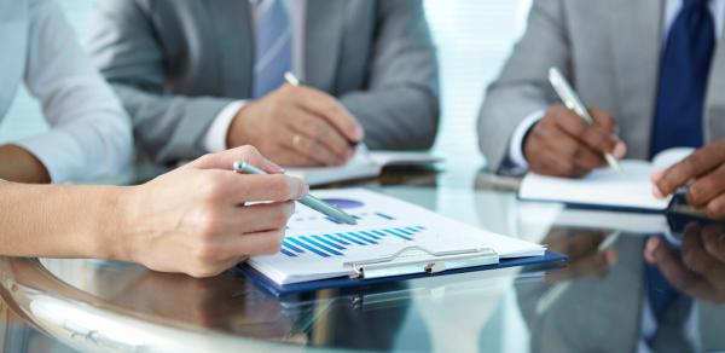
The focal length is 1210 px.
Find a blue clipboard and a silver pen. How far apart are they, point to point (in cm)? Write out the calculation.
Blue clipboard: pixel (382, 281), depth ≈ 84.5 cm
Silver pen: pixel (303, 200), depth ≈ 87.2 cm
Offset in the image plane ≈ 8.0 cm
Depth offset = 87.2 - 84.5 = 2.7 cm
Total distance = sqrt(offset in the image plane^2 + depth offset^2) = sqrt(8.0^2 + 2.7^2) = 8.4 cm
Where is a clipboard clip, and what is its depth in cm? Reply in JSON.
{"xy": [421, 262], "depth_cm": 85.8}
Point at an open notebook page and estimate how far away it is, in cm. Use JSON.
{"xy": [598, 187], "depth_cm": 123.1}
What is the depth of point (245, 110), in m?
1.430
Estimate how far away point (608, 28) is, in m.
1.616
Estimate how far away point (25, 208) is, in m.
0.902
